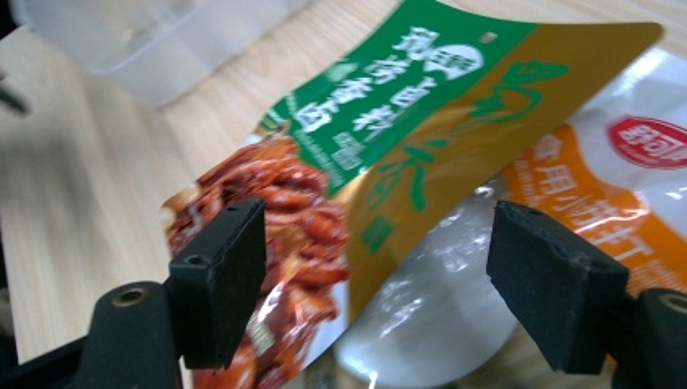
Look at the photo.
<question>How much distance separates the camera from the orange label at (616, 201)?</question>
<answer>That's 4.9 in.</answer>
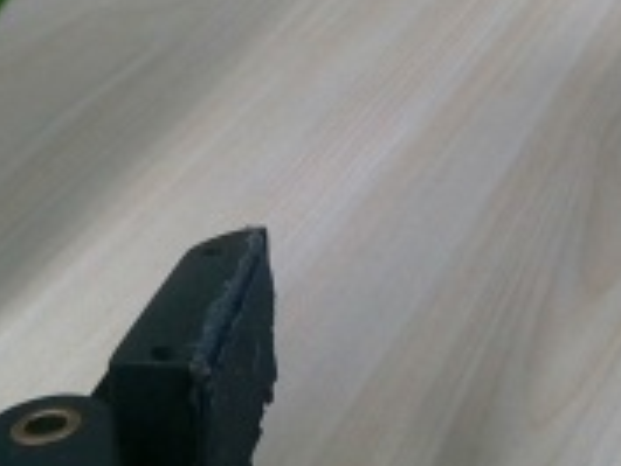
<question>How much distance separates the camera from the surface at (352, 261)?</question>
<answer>That's 8.0 in.</answer>
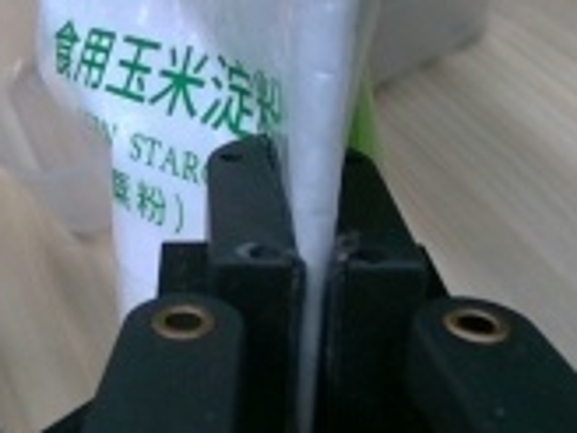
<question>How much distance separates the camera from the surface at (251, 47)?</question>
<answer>That's 4.5 in.</answer>
